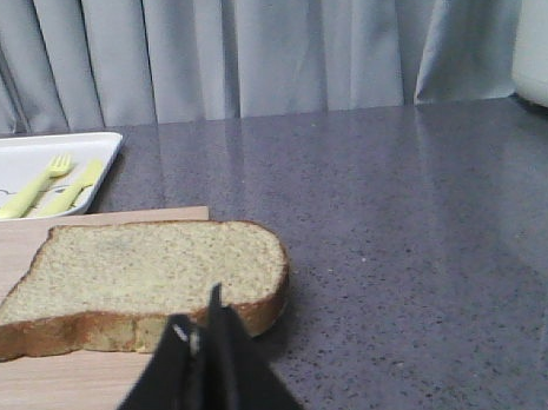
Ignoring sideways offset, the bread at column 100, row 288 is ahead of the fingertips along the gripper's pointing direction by 6.2 inches.
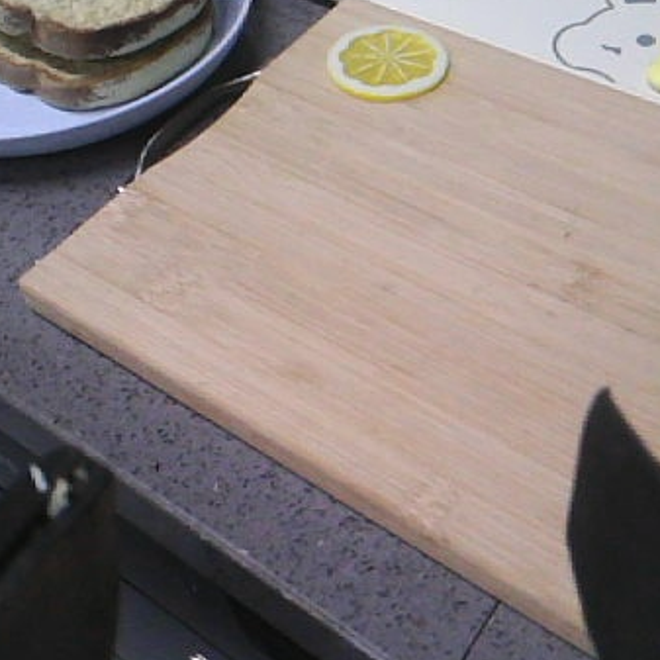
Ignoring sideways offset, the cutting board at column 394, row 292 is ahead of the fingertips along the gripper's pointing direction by 9.6 inches.
